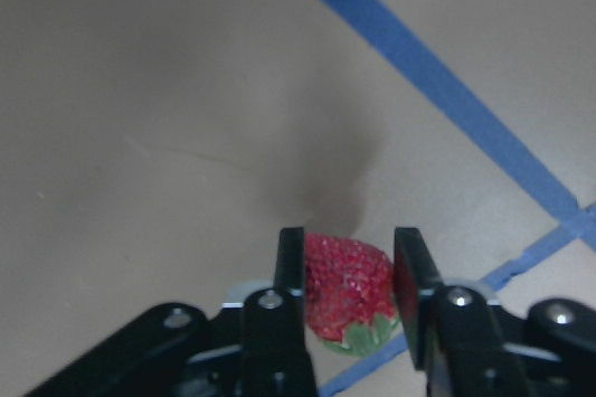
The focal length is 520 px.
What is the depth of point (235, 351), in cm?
8.7
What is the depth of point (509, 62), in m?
0.139
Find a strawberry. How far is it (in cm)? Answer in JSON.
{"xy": [352, 314], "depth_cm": 15.1}
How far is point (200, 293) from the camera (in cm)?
18.6
